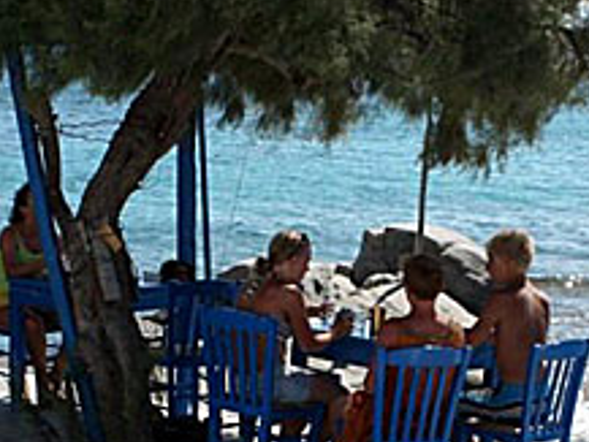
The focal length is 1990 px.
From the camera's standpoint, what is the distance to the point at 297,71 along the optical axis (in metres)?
9.59

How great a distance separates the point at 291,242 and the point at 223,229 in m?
36.5

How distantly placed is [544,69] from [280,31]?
122 centimetres

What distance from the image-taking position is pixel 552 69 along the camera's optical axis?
28.5ft

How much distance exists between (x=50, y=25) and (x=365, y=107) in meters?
2.57

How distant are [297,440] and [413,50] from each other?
2070mm

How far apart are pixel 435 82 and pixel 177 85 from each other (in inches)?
54.0

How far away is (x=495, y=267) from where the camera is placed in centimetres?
941

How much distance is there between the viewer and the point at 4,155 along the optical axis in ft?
205

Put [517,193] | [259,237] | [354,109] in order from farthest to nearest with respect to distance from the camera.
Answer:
[517,193]
[259,237]
[354,109]

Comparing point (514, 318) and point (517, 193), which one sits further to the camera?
point (517, 193)

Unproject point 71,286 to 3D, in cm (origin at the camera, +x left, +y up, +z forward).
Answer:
(107, -31, 958)

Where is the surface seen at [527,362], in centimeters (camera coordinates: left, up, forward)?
(-109, -66, 921)

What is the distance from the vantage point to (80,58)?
818 cm

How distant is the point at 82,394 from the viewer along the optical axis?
9.45 meters

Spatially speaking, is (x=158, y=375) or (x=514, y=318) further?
(x=158, y=375)

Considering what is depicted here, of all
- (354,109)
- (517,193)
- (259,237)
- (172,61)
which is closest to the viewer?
(172,61)

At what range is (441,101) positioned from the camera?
932cm

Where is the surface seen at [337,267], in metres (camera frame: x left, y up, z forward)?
(-0.61, -0.65, 27.91)

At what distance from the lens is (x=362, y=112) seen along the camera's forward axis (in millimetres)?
10487

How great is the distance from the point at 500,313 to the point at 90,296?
1.95 m

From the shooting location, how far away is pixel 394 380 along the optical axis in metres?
8.84
